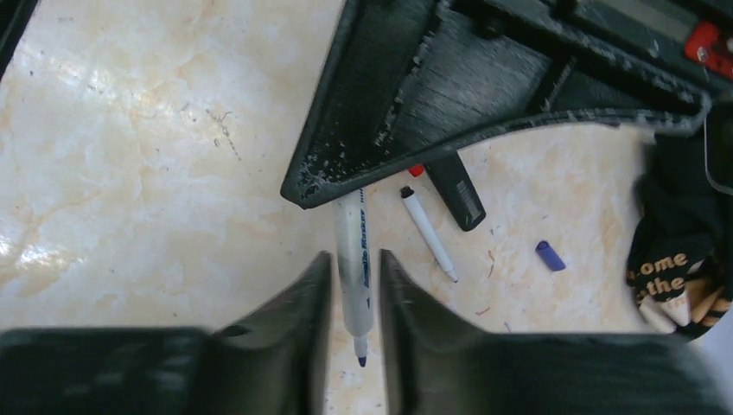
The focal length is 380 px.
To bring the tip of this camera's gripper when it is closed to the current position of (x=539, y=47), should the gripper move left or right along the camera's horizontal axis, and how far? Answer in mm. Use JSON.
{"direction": "right", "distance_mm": 50}

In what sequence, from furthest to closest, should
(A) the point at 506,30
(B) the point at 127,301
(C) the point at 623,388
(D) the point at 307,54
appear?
(D) the point at 307,54 > (B) the point at 127,301 > (A) the point at 506,30 > (C) the point at 623,388

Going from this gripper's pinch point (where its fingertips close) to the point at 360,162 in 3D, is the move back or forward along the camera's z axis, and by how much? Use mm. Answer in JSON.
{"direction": "back", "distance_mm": 32}

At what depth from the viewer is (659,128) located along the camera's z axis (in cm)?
10.0

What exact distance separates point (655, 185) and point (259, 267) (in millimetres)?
374

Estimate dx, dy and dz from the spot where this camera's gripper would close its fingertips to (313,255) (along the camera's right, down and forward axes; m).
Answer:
(-0.030, 0.008, 0.090)

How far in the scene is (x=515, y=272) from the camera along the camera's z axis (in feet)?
1.04

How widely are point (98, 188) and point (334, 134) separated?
0.15 m

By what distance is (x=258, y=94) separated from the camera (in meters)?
0.22

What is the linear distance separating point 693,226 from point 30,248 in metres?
0.49

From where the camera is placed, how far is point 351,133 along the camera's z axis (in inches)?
4.50

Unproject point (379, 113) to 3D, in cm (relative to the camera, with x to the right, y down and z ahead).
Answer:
(0.4, -2.9, 11.1)

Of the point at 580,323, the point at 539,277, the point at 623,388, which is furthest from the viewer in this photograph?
the point at 580,323

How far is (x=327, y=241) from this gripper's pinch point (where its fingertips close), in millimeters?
96

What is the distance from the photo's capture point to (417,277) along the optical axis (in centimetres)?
27.4

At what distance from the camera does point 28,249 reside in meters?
0.18

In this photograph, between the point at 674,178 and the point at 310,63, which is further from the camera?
the point at 674,178

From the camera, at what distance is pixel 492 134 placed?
10.7 cm

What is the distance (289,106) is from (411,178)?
0.10 metres

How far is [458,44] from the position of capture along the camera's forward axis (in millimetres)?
102

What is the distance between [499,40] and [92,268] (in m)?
0.21

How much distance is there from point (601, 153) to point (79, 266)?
0.41 m

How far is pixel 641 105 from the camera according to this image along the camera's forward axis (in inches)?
3.89

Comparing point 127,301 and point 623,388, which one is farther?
point 127,301

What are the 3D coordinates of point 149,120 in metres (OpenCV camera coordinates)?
(-0.114, -0.047, 0.194)

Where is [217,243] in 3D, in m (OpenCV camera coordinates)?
(-0.086, 0.019, 0.214)

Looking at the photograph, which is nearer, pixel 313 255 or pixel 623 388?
pixel 623 388
